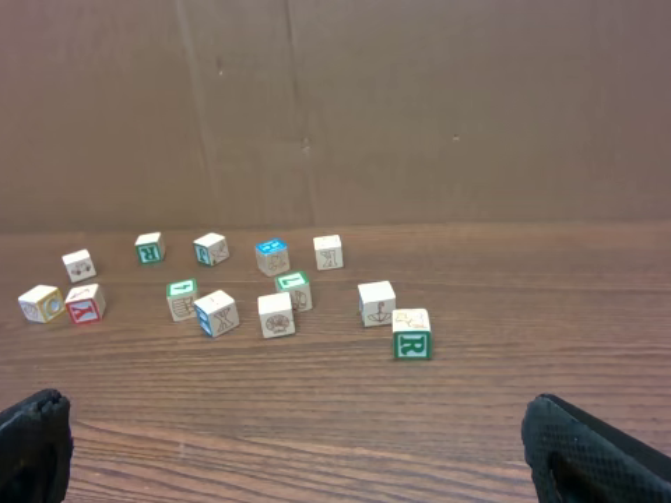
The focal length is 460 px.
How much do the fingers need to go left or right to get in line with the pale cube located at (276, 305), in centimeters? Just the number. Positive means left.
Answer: +3.1
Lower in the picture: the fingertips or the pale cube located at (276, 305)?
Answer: the fingertips
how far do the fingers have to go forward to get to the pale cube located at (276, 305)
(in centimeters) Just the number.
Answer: 28.3
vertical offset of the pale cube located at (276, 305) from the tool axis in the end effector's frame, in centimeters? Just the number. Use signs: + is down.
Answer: +14.7
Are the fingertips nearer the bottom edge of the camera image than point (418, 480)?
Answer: no
